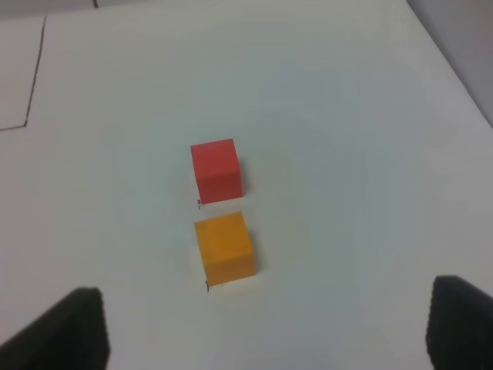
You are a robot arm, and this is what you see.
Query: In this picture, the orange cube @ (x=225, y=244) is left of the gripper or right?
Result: My answer: left.
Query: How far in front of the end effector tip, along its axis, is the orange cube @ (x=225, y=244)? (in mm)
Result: Roughly 228 millimetres.
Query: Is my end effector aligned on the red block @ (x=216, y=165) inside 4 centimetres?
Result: no
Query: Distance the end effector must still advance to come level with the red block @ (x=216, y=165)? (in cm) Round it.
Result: 30 centimetres in the pointing direction.
